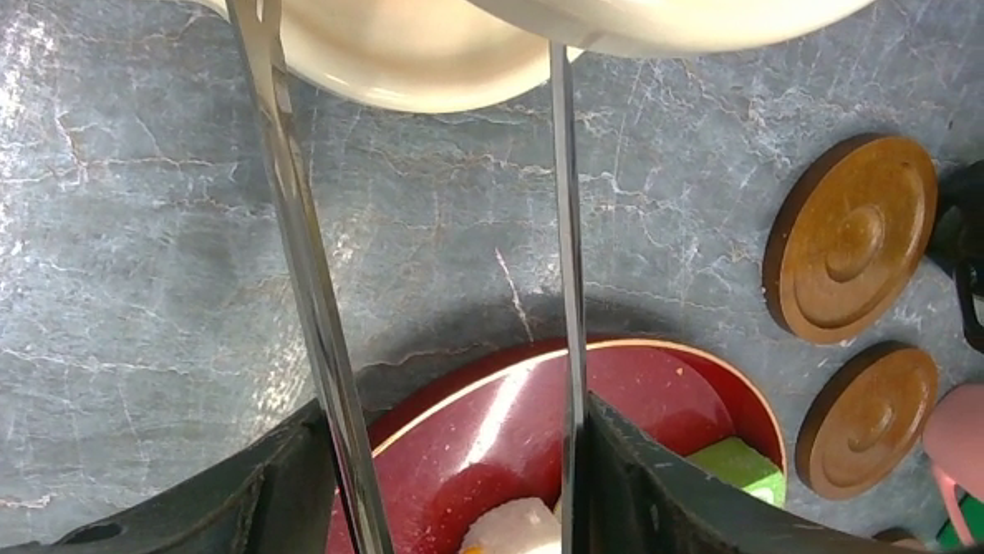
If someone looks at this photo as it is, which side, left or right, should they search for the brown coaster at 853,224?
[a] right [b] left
[a]
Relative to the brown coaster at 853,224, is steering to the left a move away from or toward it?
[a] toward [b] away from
[b]
